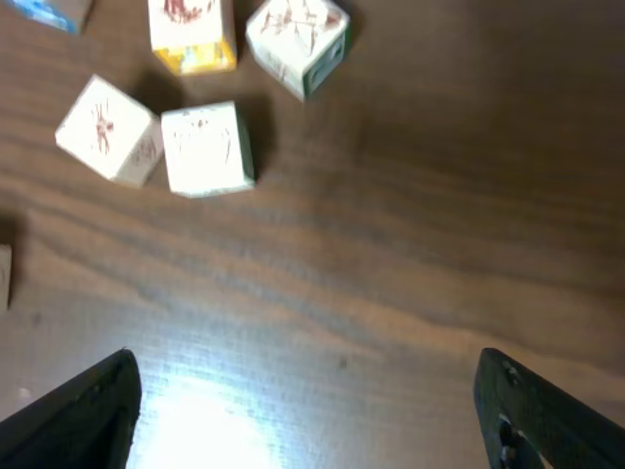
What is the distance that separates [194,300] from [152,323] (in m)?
0.022

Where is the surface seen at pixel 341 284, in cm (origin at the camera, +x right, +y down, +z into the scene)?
(1.3, 2.2, 19.1)

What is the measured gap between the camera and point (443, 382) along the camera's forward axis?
18.9 centimetres

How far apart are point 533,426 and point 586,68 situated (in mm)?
175

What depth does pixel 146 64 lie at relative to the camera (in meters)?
0.195

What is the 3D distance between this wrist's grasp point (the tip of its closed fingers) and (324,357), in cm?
9.8

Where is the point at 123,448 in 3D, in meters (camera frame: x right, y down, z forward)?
(-0.043, 0.048, 0.094)

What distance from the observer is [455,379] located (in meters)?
0.188

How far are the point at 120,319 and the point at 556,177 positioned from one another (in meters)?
0.208

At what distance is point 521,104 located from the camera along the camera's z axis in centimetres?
19.0

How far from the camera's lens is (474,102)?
191 millimetres

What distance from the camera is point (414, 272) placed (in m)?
0.190

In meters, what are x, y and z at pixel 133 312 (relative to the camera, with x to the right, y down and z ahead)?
(-0.083, 0.036, 0.193)

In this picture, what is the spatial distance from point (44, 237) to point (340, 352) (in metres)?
0.148

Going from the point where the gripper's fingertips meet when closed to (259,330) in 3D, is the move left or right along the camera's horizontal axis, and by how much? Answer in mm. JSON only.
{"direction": "left", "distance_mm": 21}

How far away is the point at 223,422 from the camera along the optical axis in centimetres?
19.1

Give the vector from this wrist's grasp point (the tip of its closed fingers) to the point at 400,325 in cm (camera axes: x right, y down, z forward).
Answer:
(4.2, 0.6, 9.5)

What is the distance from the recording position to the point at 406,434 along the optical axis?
0.618 feet

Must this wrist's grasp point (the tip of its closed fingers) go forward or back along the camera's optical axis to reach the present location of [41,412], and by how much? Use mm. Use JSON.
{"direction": "back", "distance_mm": 26}

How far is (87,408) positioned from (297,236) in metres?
0.122

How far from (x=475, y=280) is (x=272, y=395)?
0.104 m

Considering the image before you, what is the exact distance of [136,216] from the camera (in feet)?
0.636
